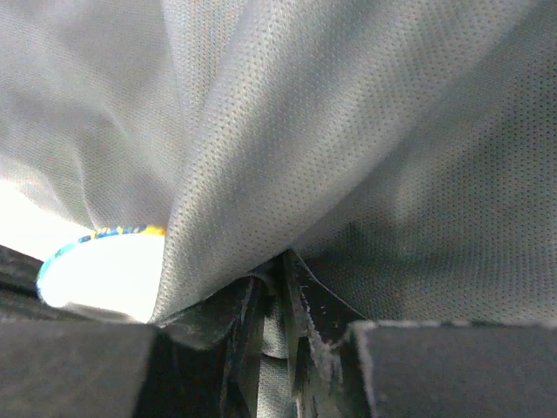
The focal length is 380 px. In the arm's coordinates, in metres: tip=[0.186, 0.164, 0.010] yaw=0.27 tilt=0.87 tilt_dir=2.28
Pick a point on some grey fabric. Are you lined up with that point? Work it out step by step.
Grey fabric: pixel (401, 137)
Where the gripper would land if it went straight down: (274, 259)
Gap right in the picture ~ 0.052 m
Gap up in the picture ~ 0.043 m
Picture right, in the arm's axes = (cos(yaw), sin(yaw)) = (cos(0.27), sin(0.27)) = (0.964, 0.267)
Picture up, in the arm's axes = (-sin(yaw), cos(yaw)) = (-0.267, 0.964)
Move = gap right * picture right + gap up * picture up = 0.052 * (0.964, 0.267) + 0.043 * (-0.267, 0.964) = (0.039, 0.055) m
Goal = tip + move = (0.186, 0.164) + (0.039, 0.055) = (0.225, 0.219) m
Distance to move = sqrt(0.039**2 + 0.055**2) = 0.067 m
Lined up (within 0.02 m)? 0.067 >= 0.02, so no
